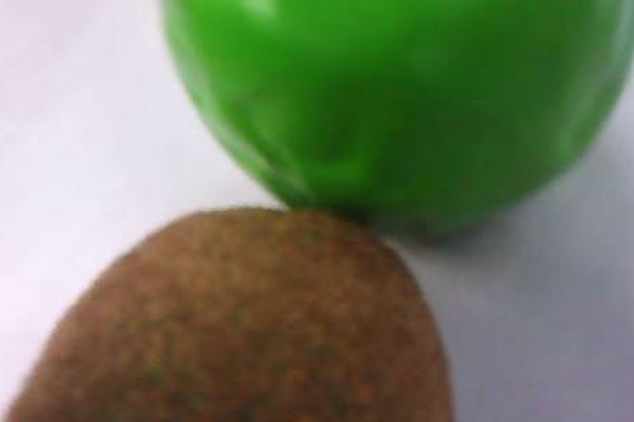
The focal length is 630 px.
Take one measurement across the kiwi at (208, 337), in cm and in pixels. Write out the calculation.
Real size ≈ 4.8 cm
Edge pixels: (52, 337), (438, 337)
Size in pixels = 438 − 52 = 386 px
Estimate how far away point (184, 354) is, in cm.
6.7
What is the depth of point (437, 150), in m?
0.081
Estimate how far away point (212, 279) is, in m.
0.074
